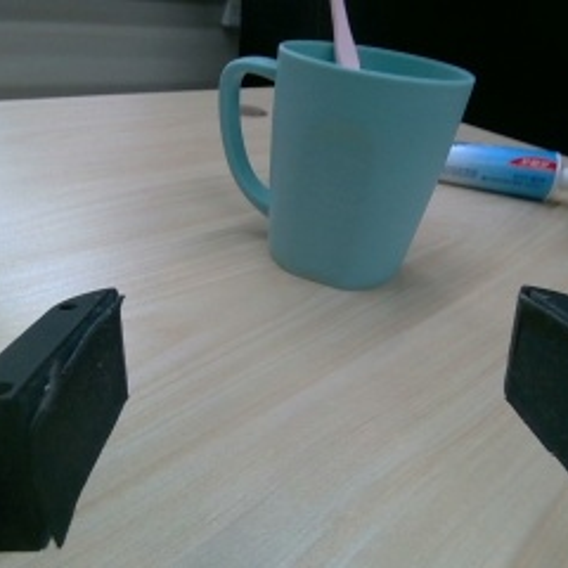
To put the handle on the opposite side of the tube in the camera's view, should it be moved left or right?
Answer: right
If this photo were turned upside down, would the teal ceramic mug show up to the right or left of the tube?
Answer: right
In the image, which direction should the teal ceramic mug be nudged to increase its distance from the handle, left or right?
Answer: right
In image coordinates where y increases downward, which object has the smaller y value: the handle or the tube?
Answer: the handle
